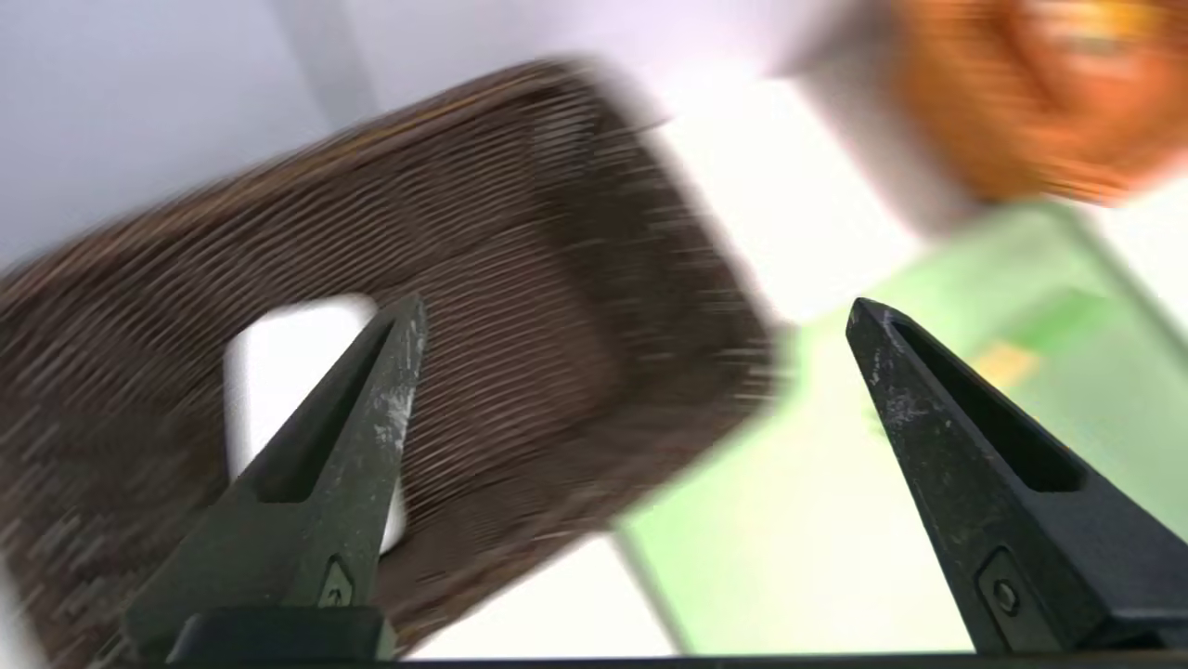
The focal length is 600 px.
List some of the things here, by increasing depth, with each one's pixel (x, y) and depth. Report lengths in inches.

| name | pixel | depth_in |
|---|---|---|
| green cutting board | [802, 531] | 13.1 |
| orange basket | [998, 98] | 13.2 |
| dark brown woven basket | [589, 339] | 13.7 |
| green and yellow object | [1059, 321] | 15.3 |

